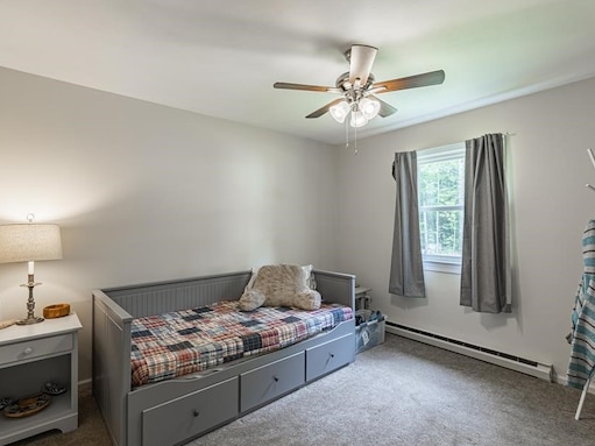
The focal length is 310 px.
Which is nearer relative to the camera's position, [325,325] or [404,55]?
[404,55]

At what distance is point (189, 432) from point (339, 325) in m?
1.45

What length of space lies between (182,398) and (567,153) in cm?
336

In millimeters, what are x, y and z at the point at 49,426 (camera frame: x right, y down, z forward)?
(-1523, 1256, 1965)

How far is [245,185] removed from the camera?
3.55 meters

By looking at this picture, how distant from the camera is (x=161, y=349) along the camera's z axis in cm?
200

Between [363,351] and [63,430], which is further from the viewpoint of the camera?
[363,351]

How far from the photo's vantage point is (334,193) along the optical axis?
4.48m

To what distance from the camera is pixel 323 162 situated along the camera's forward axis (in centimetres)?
435

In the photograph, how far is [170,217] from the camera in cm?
302

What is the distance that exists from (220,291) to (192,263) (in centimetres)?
41

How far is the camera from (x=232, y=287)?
335cm

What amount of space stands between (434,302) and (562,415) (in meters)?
1.42

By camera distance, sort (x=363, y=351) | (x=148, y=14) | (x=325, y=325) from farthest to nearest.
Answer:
(x=363, y=351), (x=325, y=325), (x=148, y=14)

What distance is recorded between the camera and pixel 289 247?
13.0 ft

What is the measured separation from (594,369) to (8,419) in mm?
3657

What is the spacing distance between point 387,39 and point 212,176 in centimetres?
208

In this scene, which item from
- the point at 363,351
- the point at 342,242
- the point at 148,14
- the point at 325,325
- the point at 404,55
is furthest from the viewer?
the point at 342,242

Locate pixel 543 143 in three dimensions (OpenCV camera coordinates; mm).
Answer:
(2105, -676, 2623)

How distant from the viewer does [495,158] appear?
2.82m

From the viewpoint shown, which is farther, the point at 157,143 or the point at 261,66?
the point at 157,143

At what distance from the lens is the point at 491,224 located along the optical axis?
2.79 meters

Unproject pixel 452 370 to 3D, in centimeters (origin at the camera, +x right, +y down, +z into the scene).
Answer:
(141, 134, 278)
